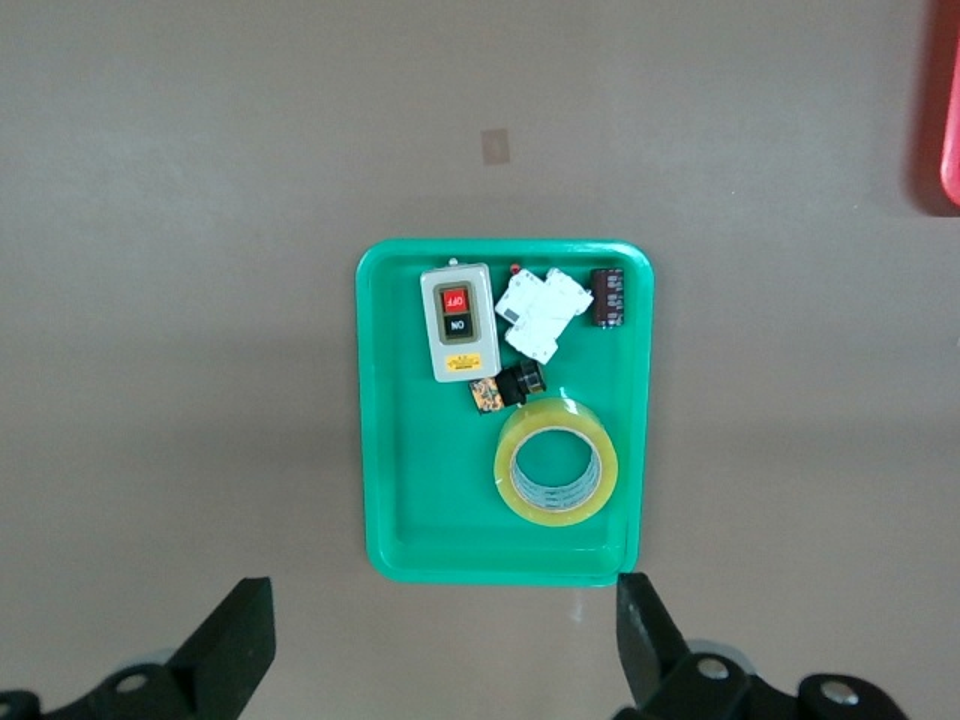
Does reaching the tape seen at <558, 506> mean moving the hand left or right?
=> right
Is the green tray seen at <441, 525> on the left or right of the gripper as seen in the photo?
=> left
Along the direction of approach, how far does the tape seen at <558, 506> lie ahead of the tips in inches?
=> 14.4
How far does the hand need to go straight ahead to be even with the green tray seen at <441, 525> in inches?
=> 16.4
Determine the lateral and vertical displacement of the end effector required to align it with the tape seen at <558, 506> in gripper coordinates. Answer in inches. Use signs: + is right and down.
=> 3.1, 3.9
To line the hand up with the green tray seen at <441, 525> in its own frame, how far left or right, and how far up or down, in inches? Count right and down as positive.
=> -1.3, 5.4
